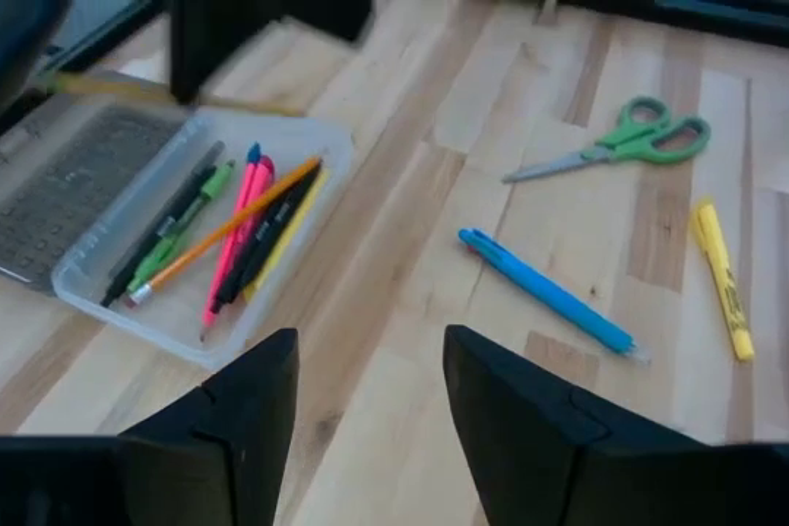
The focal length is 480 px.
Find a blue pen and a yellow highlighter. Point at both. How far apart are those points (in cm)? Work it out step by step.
Blue pen: at (507, 263), depth ≈ 33.7 cm
Yellow highlighter: at (704, 225), depth ≈ 35.6 cm
Offset across the image ≈ 16.1 cm
Depth offset = 35.6 - 33.7 = 1.9 cm
Straight-line distance = sqrt(offset across the image^2 + depth offset^2) = sqrt(16.1^2 + 1.9^2) = 16.2 cm
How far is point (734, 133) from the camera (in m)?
0.42
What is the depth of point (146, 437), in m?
0.06
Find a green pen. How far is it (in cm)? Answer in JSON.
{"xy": [170, 246], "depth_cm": 35.1}
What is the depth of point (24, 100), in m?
0.45
